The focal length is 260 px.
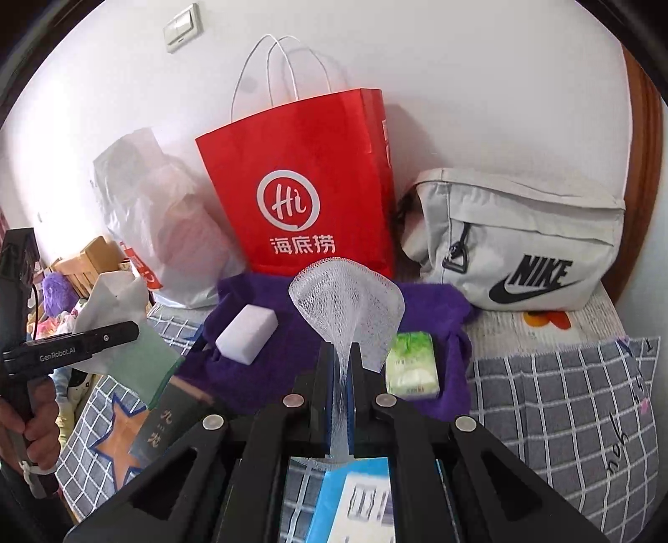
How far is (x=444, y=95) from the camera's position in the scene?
266mm

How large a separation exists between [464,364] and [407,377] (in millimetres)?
65

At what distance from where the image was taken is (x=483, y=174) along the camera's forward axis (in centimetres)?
24.2

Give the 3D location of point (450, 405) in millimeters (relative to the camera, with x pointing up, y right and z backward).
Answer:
(-110, 101, -200)

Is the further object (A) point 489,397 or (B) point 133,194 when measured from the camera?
(B) point 133,194

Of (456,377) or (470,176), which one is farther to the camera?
(470,176)

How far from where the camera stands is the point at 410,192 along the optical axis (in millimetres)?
323

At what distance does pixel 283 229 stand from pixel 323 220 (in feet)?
0.197

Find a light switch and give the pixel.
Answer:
(182, 26)

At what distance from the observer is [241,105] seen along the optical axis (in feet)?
1.070

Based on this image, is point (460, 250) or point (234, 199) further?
point (234, 199)

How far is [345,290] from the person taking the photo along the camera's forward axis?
0.141m

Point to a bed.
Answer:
(563,401)

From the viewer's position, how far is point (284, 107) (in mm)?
222

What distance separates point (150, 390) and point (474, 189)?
39.1 centimetres

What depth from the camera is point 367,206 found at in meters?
0.285

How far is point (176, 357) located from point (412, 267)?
13.57 inches

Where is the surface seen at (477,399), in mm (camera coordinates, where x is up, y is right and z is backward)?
(-122, 146, -225)

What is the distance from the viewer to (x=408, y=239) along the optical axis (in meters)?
0.332
